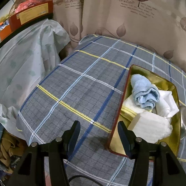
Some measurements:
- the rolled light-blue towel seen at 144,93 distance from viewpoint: 15.9 centimeters
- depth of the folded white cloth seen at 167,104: 14.5 centimeters
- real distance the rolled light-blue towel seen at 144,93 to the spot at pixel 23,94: 74.5 centimeters
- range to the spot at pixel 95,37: 44.1 centimeters
